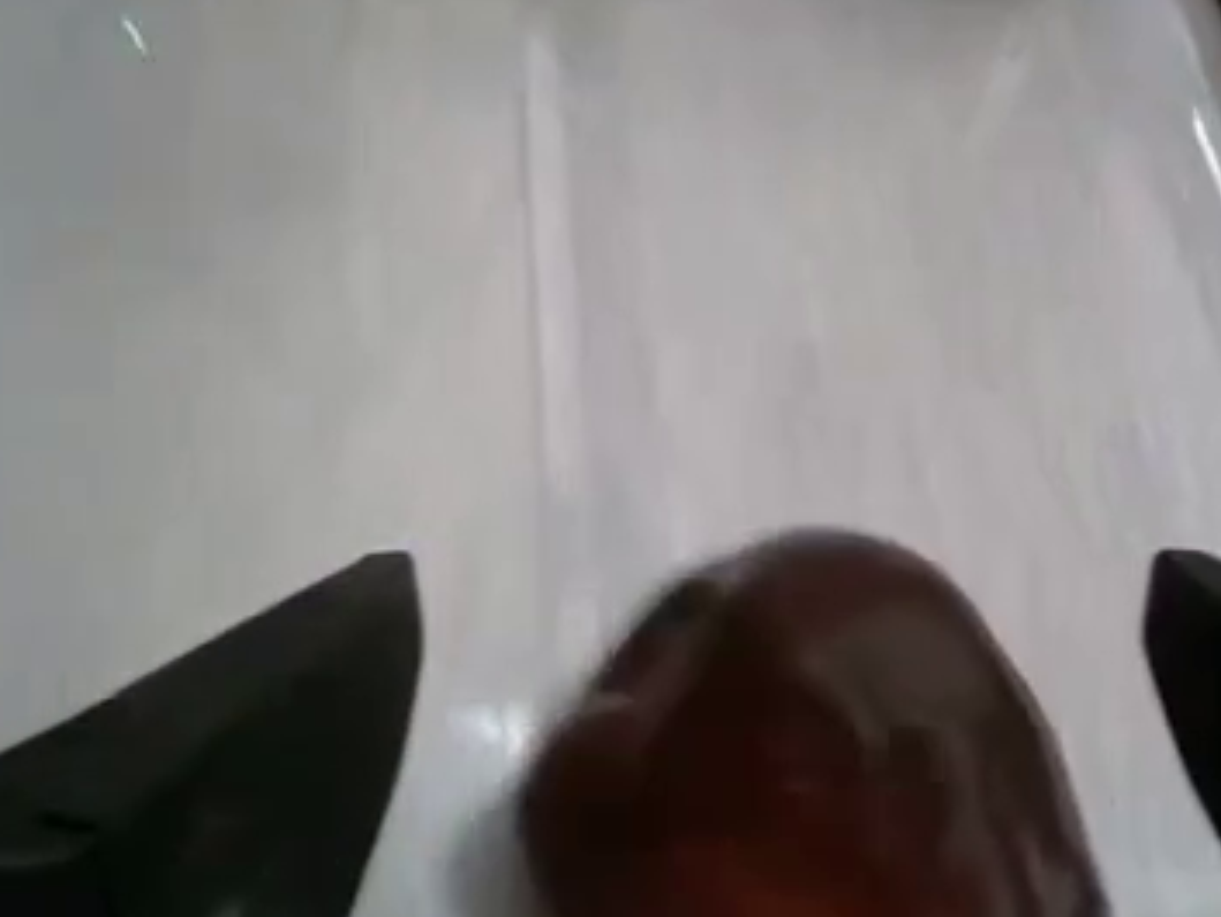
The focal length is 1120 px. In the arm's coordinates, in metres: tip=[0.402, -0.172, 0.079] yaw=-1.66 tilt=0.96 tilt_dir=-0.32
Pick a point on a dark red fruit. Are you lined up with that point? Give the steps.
Dark red fruit: at (814, 773)
Where the gripper would land if lowered vertically: (673, 707)
Error right in the image ≈ 0.014 m
Error up in the image ≈ -0.009 m
Image right, in the arm's axes = (cos(yaw), sin(yaw)) = (cos(-1.66), sin(-1.66)) = (-0.089, -0.996)
Image up, in the arm's axes = (-sin(yaw), cos(yaw)) = (0.996, -0.089)
Move = error right × image right + error up × image up = 0.014 × (-0.089, -0.996) + (-0.009) × (0.996, -0.089) = (-0.010, -0.013) m
Goal = tip + move = (0.402, -0.172) + (-0.010, -0.013) = (0.392, -0.185) m
Distance to move = √((-0.010)² + (-0.013)²) = 0.016 m
Lined up (within 0.02 m)? 0.016 < 0.02, so yes
